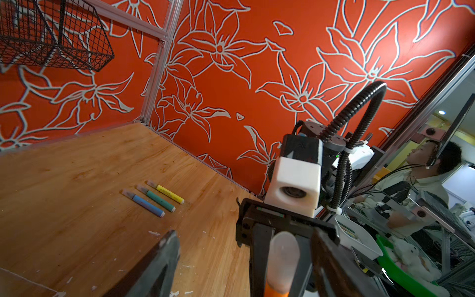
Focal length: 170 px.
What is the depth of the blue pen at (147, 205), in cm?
49.6
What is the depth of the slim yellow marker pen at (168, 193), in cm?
54.5
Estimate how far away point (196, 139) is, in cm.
86.0
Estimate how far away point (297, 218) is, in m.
0.170
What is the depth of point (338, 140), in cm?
21.4
